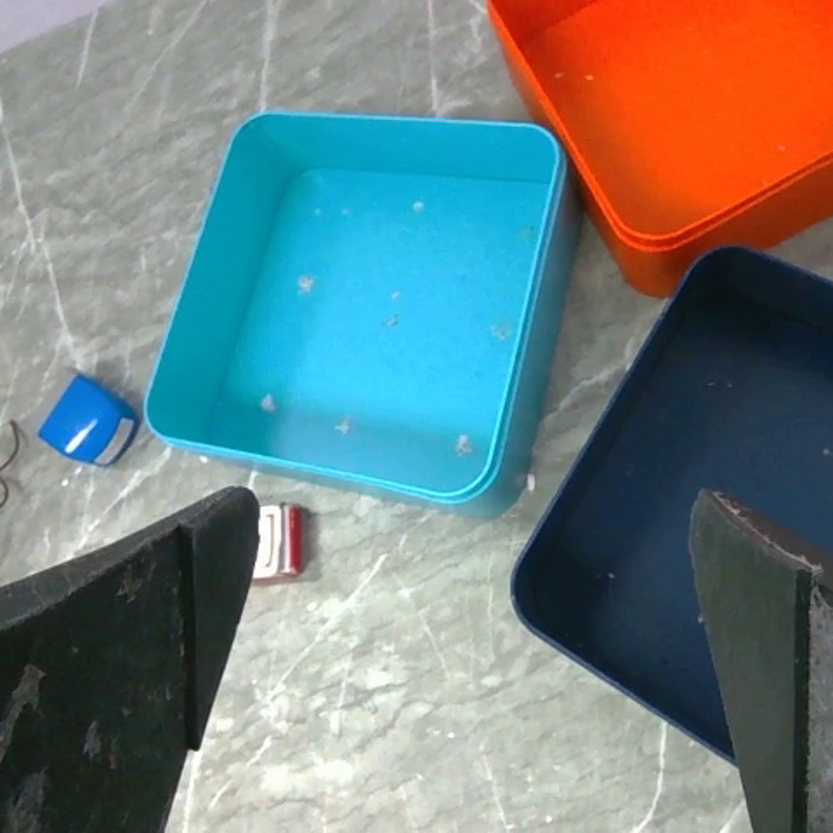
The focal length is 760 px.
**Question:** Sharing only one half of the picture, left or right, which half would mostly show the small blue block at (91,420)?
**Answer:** Left.

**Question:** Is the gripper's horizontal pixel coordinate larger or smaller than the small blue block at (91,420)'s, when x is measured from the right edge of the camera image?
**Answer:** Smaller.

